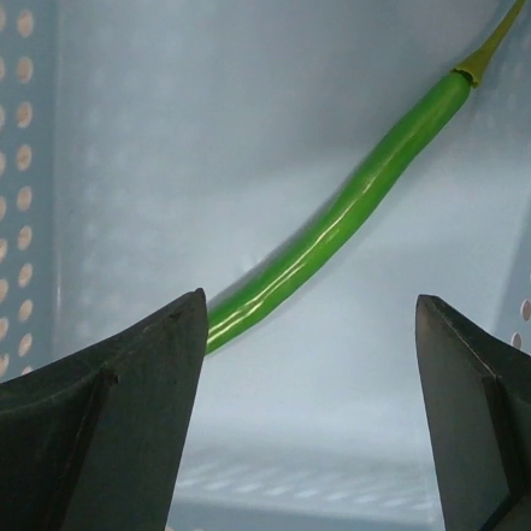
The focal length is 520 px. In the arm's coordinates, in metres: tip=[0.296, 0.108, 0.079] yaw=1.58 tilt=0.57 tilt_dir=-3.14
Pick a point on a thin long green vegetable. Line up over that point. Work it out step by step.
Thin long green vegetable: at (246, 307)
Spot straight below the gripper: (317, 242)
Gap right in the image ~ -0.029 m
Gap up in the image ~ -0.028 m
Image right, in the arm's axes = (cos(yaw), sin(yaw)) = (cos(1.58), sin(1.58)) = (-0.009, 1.000)
Image up, in the arm's axes = (-sin(yaw), cos(yaw)) = (-1.000, -0.009)
Move = gap right * image right + gap up * image up = -0.029 * (-0.009, 1.000) + (-0.028) * (-1.000, -0.009) = (0.028, -0.029) m
Target = tip + move = (0.296, 0.108) + (0.028, -0.029) = (0.324, 0.079) m
Distance to move = sqrt(0.028**2 + (-0.029)**2) = 0.040 m
Lined up already (within 0.02 m)? 0.040 >= 0.02, so no
